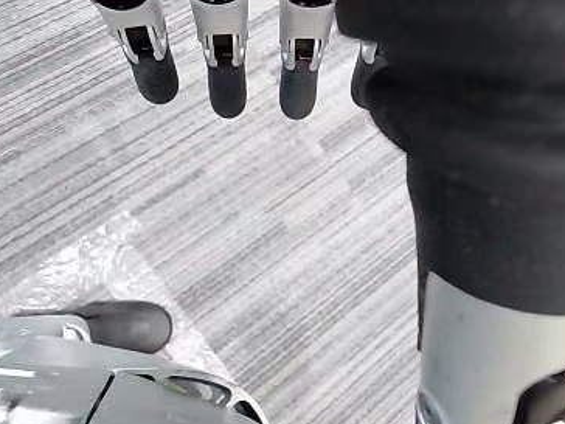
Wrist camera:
(1) Does the surface at x=14, y=253 lie beyond 400 mm of the camera? (yes/no)
Solution: yes
(2) Does the surface at x=34, y=160 sit beyond the 1100 mm mark from the camera? (yes/no)
Solution: no
(3) the camera and the surface at x=246, y=139 more than 930 mm apart? (yes/no)
Solution: no
(4) Which lies at a shorter distance from the camera: the surface at x=233, y=69 or the surface at x=76, y=271? Tell me briefly.
Solution: The surface at x=233, y=69 is closer to the camera.
(5) please estimate depth for the surface at x=179, y=264
Tell me briefly.
Solution: Maybe 543 mm.
